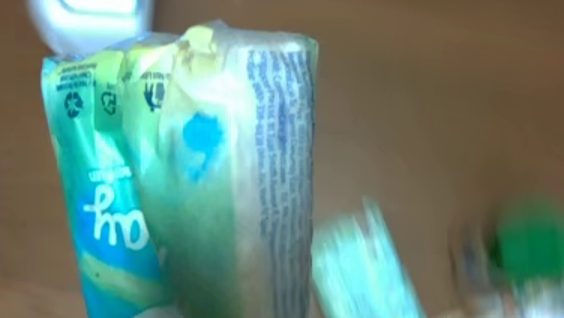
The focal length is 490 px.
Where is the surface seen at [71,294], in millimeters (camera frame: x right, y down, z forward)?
(-182, 117, 400)

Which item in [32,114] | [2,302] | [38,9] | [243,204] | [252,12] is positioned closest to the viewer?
[243,204]

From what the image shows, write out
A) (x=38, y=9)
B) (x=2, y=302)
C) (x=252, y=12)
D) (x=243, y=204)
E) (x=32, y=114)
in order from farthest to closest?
(x=252, y=12), (x=32, y=114), (x=38, y=9), (x=2, y=302), (x=243, y=204)

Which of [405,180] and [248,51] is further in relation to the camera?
[405,180]

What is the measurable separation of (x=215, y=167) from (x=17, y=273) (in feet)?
1.345

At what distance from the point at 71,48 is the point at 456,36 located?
377 mm

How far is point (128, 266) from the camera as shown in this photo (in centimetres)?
9.0

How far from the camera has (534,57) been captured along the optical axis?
517mm

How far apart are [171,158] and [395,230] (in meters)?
0.397

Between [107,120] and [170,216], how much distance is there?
0.89 inches

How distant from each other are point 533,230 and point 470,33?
9.23 inches

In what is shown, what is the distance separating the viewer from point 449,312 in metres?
0.427

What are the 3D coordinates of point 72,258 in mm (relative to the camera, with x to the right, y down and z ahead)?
(-184, 87, 410)

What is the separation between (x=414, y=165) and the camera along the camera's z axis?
468 millimetres

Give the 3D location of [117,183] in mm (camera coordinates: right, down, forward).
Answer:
(-30, 5, 87)

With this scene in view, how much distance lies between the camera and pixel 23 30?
1.558 feet

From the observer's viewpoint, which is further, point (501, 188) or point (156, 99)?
point (501, 188)

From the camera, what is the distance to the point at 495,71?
50.8 centimetres

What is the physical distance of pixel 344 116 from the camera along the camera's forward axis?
0.477 metres

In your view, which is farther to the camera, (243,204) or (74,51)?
(74,51)

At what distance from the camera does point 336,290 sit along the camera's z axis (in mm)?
404

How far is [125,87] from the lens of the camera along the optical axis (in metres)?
0.080

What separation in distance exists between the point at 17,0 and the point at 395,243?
0.440 meters
